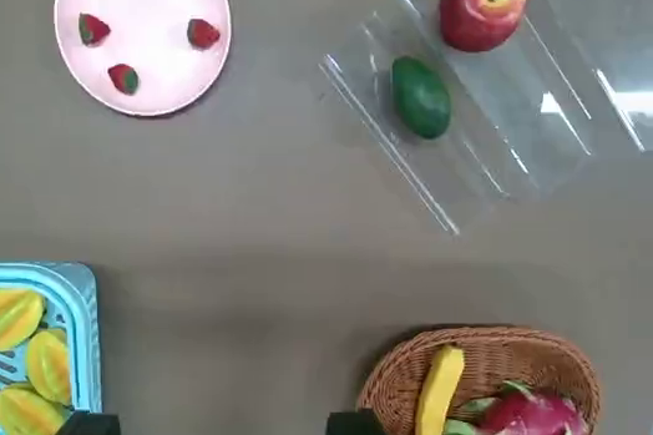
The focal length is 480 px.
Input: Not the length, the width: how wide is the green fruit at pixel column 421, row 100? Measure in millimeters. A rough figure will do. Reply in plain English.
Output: roughly 60 mm
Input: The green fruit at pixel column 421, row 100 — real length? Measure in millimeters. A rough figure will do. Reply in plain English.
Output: It's about 87 mm long.
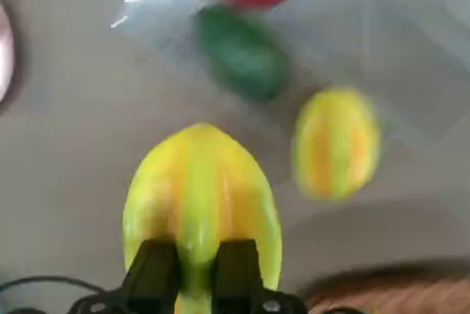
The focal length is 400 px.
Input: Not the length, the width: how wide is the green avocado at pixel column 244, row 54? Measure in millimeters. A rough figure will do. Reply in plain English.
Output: roughly 54 mm
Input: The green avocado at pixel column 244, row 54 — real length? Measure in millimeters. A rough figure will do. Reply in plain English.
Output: It's about 94 mm long.
